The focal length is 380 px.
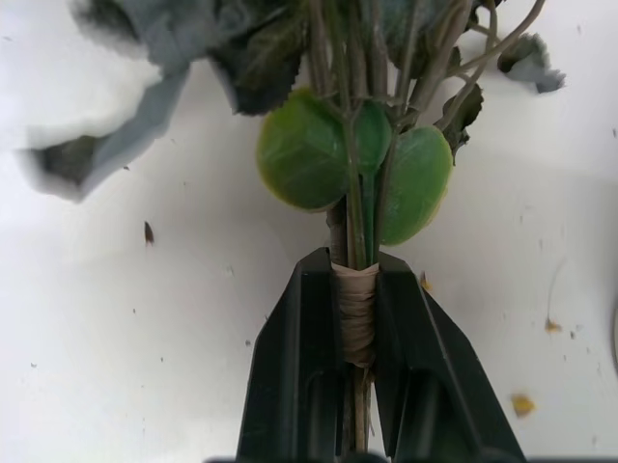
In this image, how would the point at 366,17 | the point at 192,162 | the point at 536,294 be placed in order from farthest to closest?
the point at 536,294
the point at 192,162
the point at 366,17

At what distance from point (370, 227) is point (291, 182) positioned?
20mm

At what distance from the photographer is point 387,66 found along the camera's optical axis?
74 mm

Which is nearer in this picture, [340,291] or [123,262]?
[340,291]

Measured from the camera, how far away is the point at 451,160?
0.296 feet

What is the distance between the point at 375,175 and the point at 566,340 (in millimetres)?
100

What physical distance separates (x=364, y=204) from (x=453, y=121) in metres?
0.044

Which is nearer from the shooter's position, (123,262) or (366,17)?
(366,17)

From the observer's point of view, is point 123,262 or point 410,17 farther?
point 123,262

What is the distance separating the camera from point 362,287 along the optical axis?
0.081 metres

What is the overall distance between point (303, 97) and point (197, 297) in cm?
6.4

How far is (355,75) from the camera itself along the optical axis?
74 mm

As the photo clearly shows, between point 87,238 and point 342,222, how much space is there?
73 millimetres

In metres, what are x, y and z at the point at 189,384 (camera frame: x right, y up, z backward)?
(-0.035, -0.044, -0.109)

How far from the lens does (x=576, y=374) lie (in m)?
0.128

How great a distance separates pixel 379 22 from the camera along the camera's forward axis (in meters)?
0.071

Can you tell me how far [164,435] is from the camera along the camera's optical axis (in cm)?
10.9

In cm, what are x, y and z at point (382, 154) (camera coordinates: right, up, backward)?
(1.5, 1.6, -7.9)

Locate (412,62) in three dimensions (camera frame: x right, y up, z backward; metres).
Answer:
(0.021, 0.035, -0.076)

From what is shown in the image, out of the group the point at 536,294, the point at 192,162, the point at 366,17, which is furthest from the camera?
the point at 536,294

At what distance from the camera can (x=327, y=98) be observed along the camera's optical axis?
76 millimetres

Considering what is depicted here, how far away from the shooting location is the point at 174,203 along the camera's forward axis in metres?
0.106

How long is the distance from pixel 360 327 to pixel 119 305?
71 mm
